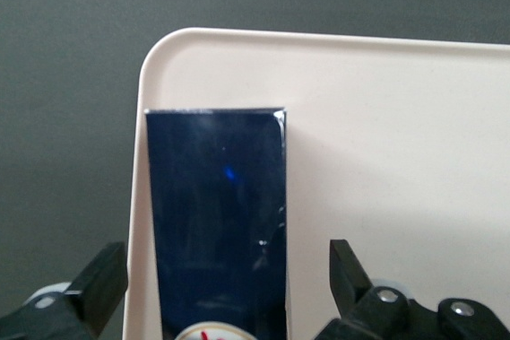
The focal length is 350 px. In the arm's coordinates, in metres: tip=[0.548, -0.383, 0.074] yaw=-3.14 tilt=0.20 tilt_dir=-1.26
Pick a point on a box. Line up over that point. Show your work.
Box: pixel (217, 215)
Going straight down, the gripper lands at: (224, 240)
Offset right in the image ~ -0.002 m
Offset up in the image ~ 0.015 m
Image right, in the arm's axes = (cos(yaw), sin(yaw)) = (cos(-3.14), sin(-3.14)) = (-1.000, -0.002)
Image up, in the arm's axes = (-sin(yaw), cos(yaw)) = (0.002, -1.000)
Move = offset right * image right + offset up * image up = -0.002 * (-1.000, -0.002) + 0.015 * (0.002, -1.000) = (0.002, -0.015) m
Goal = tip + move = (0.548, -0.383) + (0.002, -0.015) = (0.550, -0.398) m
Length of the move = sqrt(0.002**2 + (-0.015)**2) = 0.015 m
Already lined up (within 0.02 m)? 0.015 < 0.02, so yes
